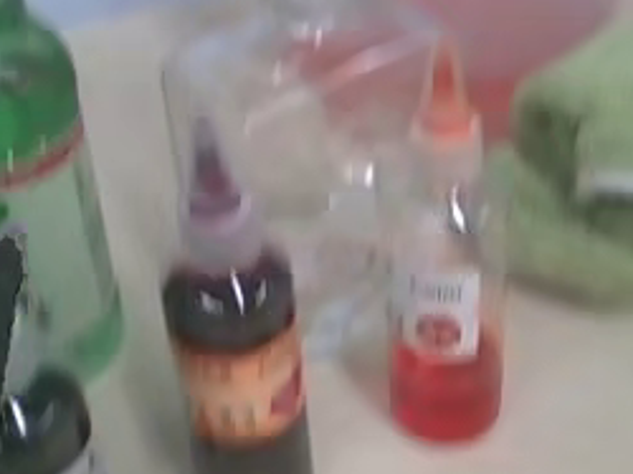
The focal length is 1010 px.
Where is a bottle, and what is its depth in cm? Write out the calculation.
Pixel: (229, 290)
Opposite edges: (168, 328), (294, 313)
Span in the image = sqrt((294 - 168)^2 + (328 - 313)^2) = 127 px
Physical span ≈ 3.5 cm
Depth = focal length * physical span / span in the image = 1010 * 3.5 / 127 = 27.8 cm
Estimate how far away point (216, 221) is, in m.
0.26
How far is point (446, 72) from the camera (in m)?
0.28
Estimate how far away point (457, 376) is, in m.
0.32
